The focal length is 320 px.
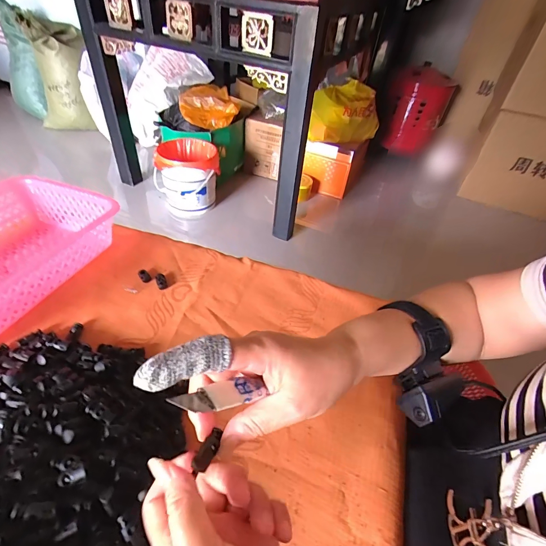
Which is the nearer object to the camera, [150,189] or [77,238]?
[77,238]

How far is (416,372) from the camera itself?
0.289m

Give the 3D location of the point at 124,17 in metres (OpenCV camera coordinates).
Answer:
(-0.510, -0.880, 1.099)

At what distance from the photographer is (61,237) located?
54.8 cm

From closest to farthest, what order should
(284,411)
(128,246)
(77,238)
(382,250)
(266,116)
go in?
(284,411), (77,238), (128,246), (266,116), (382,250)

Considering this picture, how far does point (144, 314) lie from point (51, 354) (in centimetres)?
11.5

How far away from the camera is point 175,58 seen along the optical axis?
177.2 centimetres

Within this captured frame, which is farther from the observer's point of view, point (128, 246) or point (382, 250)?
point (382, 250)

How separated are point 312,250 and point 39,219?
150.8cm

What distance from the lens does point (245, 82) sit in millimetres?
1947

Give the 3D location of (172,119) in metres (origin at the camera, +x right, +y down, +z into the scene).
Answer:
(-0.490, -0.749, 1.560)

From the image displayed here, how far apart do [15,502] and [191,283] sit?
30.9 cm

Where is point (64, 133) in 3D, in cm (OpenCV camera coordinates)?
(-134.8, -90.1, 206.6)

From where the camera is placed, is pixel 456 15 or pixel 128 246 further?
pixel 456 15

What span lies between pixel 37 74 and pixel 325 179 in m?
1.869

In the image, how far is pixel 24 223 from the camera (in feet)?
1.820

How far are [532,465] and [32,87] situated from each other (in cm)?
278.0

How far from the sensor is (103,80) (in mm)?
1322

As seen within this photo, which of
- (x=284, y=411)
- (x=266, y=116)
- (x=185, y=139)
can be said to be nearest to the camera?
(x=284, y=411)

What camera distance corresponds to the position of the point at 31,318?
0.416 m

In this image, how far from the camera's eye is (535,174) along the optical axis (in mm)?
1673

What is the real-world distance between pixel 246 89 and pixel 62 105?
110.3cm

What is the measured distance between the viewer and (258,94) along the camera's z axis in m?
1.799
